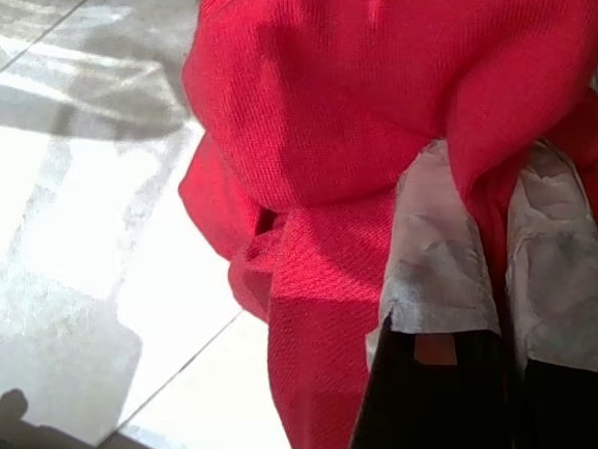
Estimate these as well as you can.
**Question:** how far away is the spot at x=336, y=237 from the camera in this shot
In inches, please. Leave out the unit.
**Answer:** 5.0

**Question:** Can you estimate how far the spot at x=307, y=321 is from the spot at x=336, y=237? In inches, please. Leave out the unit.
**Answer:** 0.6

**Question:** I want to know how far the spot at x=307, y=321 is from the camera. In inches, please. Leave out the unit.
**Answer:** 5.0

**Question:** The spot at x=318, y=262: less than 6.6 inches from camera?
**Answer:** Yes.

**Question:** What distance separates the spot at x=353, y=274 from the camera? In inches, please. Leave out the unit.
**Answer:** 4.9

